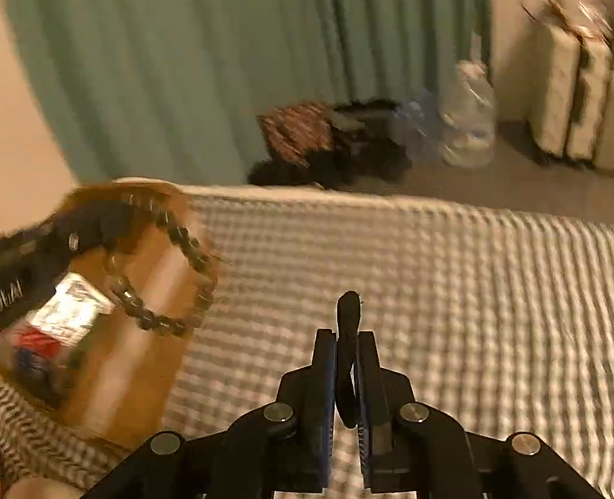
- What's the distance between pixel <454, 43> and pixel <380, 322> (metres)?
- about 1.780 metres
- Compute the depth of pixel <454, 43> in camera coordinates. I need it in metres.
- about 1.555 metres
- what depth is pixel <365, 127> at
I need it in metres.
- about 1.717 metres
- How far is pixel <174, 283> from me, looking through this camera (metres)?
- about 0.366 metres
